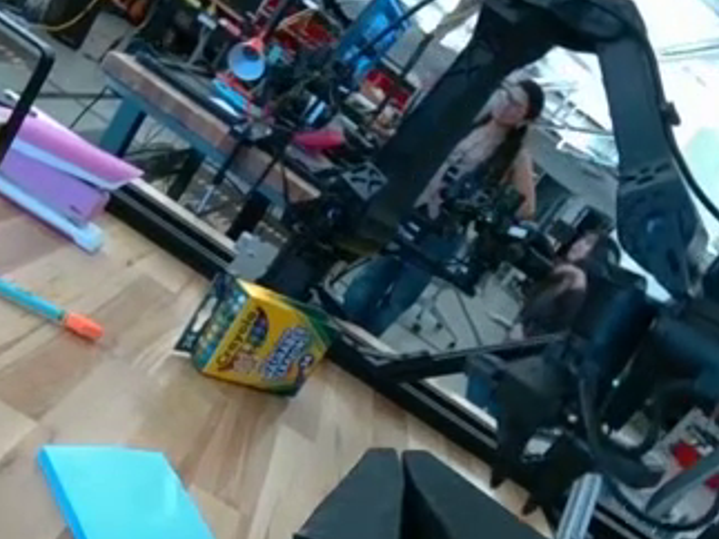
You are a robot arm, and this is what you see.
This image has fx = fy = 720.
Q: To center the light-blue square notepad on the gripper's axis, what sideways and vertical motion is required? Measure in inches. Answer in JSON. Positive means right and down.
A: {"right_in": -5.0, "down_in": 5.4}
Q: Estimate how much forward motion is left before the fingertips come level with the light-blue square notepad. Measure in inches. Answer in JSON.
A: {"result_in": 9.0}
